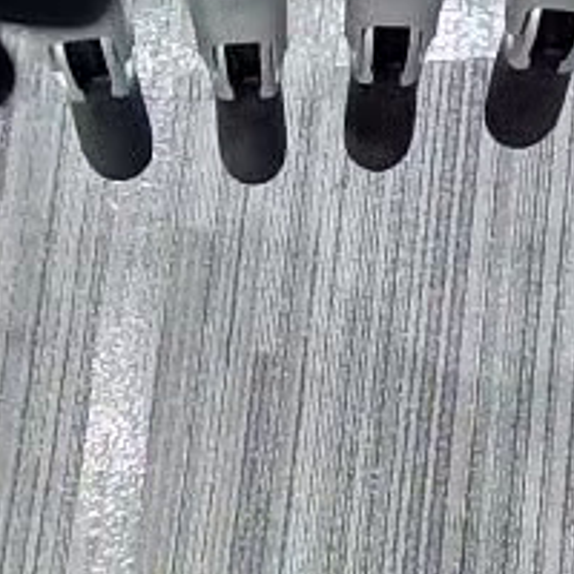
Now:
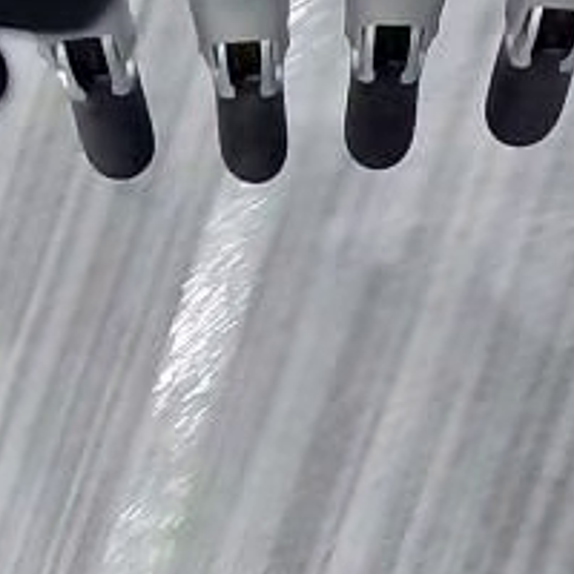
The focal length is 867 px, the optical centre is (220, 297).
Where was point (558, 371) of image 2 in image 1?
[440, 420]
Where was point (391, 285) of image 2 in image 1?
[273, 373]
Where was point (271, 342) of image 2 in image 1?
[174, 453]
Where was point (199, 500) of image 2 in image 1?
out of view
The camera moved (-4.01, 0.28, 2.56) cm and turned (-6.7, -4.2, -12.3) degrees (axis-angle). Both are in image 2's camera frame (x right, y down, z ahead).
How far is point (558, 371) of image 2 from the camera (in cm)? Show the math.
Match in image 1: (440, 420)
Lens distortion: small
Without the rotation = (440, 420) rotated by (6.7, 4.2, 12.3) degrees = (484, 371)
Parallax in x = 484 − 558 = -74 px
Pixels from centre = 484 − 220 = 264 px
Depth = (focal length × move right − pixels from centre × move ahead) / parallax = (867 × (-4.01) − 264 × 2.56) / (-74) = (-3476.67 − 675.84) / (-74) = -4152.51 / (-74) = 56.1 cm
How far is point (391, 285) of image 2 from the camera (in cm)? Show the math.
Match in image 1: (273, 373)
Lens distortion: small
Without the rotation = (273, 373) rotated by (6.7, 4.2, 12.3) degrees = (330, 289)
Parallax in x = 330 − 391 = -61 px
Pixels from centre = 330 − 220 = 110 px
Depth = (focal length × move right − pixels from centre × move ahead) / parallax = (867 × (-4.01) − 110 × 2.56) / (-61) = (-3476.67 − 281.6) / (-61) = -3758.27 / (-61) = 61.6 cm
